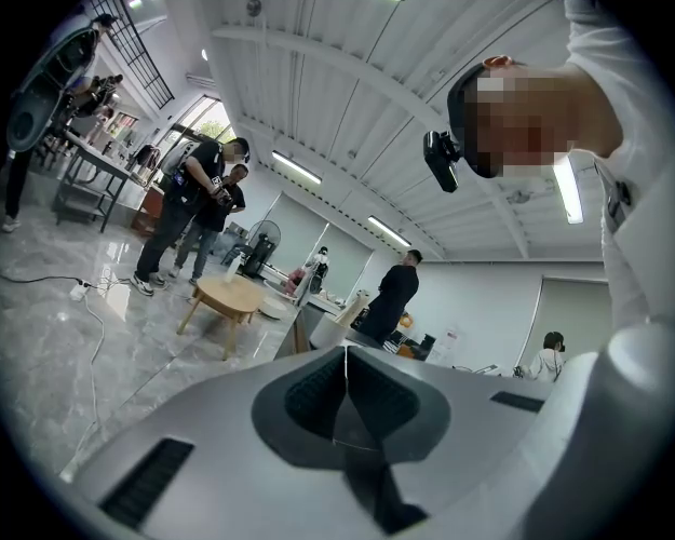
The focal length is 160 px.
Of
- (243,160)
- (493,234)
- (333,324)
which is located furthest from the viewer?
(493,234)

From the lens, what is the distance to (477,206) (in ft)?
6.196

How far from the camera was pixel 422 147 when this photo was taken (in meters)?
1.612

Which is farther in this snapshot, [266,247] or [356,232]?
[356,232]

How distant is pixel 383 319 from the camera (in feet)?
5.443

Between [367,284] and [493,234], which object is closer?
[493,234]

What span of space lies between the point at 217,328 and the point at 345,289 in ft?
12.678

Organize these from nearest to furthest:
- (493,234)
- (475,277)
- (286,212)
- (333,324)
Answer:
(333,324) < (493,234) < (475,277) < (286,212)

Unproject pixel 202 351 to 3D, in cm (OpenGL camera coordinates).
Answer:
(-104.9, -63.6, -98.5)

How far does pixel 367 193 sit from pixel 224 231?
12.137 ft

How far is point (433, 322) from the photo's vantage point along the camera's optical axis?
3.025 metres

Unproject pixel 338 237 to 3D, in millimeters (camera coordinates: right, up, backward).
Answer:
(31, 999, -4847)

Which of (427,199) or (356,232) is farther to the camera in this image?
(356,232)

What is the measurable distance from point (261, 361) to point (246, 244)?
12.184 feet

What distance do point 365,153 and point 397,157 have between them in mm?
532

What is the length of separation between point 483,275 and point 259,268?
5.068 m

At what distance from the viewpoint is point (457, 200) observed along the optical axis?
2049 mm

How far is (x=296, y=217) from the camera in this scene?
15.159 ft

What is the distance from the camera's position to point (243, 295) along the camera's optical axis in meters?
1.318

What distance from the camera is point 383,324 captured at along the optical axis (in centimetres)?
165.8

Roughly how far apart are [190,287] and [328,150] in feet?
9.861

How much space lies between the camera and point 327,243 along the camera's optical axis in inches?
188.89

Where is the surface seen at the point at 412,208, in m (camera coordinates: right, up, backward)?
(1.458, 1.199, -2.899)
